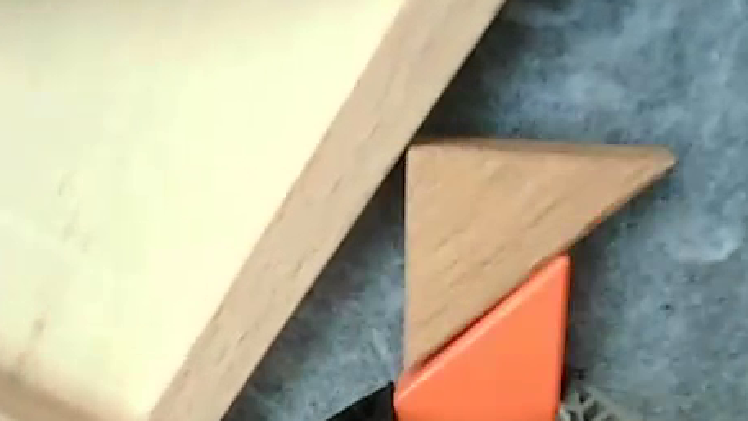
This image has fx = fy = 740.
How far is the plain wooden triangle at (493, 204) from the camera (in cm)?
10.1
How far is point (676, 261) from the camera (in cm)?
11.2
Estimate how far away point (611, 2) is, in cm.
9.7
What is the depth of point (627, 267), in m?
0.11
